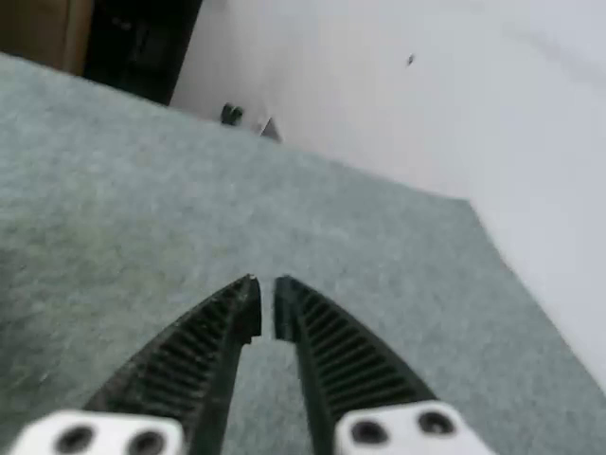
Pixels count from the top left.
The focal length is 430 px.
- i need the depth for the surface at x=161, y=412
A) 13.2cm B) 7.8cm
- B
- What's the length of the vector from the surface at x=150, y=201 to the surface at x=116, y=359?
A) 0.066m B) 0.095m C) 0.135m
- C
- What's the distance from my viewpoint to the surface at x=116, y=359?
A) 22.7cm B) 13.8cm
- A
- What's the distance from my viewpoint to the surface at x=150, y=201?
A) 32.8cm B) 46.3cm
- A
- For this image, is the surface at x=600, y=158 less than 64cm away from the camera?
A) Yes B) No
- A
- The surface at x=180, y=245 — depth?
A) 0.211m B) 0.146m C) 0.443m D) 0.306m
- D
